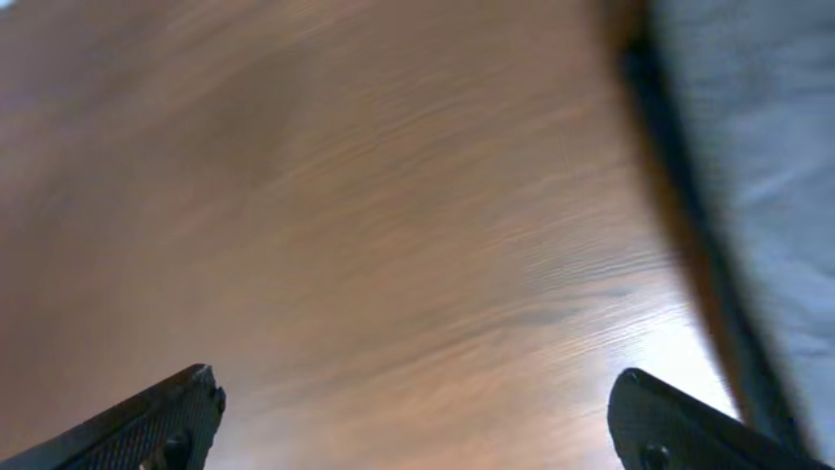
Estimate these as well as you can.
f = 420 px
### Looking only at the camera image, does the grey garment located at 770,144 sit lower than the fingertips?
No.

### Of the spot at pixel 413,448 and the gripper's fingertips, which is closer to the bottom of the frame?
The spot at pixel 413,448 is nearer the bottom of the frame than the gripper's fingertips.

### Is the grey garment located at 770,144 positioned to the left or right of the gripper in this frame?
That's right.

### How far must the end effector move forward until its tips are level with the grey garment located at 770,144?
The grey garment located at 770,144 is 19.1 centimetres ahead.

